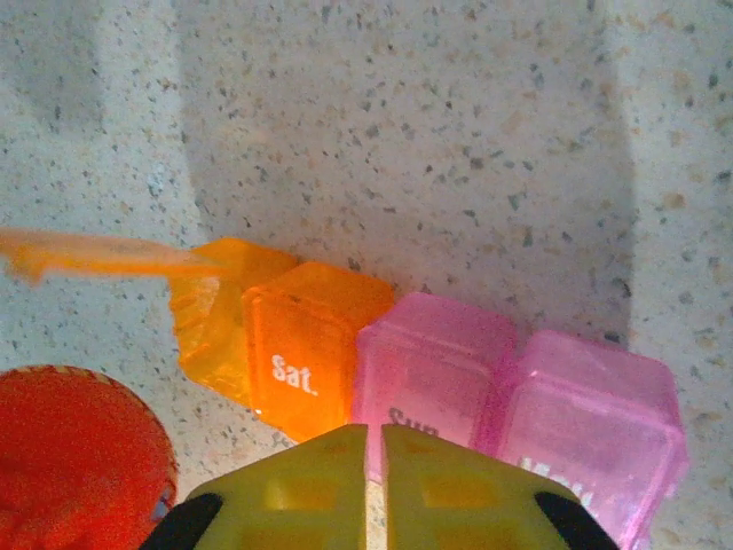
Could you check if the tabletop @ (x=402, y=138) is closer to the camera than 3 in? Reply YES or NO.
NO
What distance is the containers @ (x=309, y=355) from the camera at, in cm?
9.8 cm
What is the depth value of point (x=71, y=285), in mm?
179 mm
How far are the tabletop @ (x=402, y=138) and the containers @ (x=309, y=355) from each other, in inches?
2.3 in
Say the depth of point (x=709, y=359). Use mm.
87 mm
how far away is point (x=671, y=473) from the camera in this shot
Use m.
0.071 m
